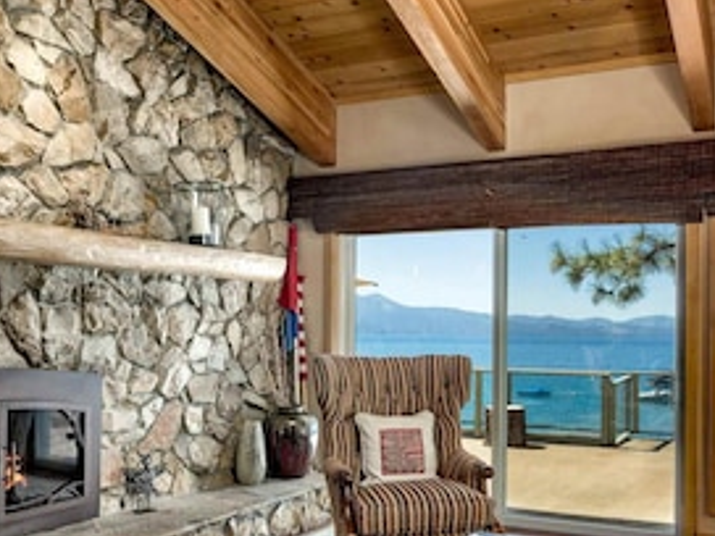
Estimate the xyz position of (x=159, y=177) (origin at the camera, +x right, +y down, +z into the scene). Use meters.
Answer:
(-1.08, -0.49, 4.68)

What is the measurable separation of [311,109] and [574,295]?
2.05 meters

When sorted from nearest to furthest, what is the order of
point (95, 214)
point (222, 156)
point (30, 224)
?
1. point (30, 224)
2. point (95, 214)
3. point (222, 156)

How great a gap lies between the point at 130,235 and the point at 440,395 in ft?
6.05

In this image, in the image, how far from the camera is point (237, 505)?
433 cm

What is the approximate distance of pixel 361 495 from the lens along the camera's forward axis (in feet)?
11.5

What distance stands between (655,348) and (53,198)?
3286mm

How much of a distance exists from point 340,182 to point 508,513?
2399 millimetres

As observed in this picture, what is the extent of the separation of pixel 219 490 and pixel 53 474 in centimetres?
104

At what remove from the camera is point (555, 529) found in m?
4.63

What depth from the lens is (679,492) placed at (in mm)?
4248

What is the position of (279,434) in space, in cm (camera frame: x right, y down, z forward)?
(-46, 104, 502)

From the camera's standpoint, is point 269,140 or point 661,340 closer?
point 661,340

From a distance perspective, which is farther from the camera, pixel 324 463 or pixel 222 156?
pixel 222 156

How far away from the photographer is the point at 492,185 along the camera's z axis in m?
4.82

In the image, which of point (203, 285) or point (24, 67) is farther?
point (203, 285)

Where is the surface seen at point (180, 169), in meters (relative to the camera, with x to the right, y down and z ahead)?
(-0.99, -0.55, 4.80)

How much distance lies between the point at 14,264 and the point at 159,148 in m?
1.13

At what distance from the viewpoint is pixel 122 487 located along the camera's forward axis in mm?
4270

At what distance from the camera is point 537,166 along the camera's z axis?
4677 millimetres

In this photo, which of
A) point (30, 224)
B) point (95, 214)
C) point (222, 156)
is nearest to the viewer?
point (30, 224)

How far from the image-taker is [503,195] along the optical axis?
479 centimetres

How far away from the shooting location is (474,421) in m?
5.09
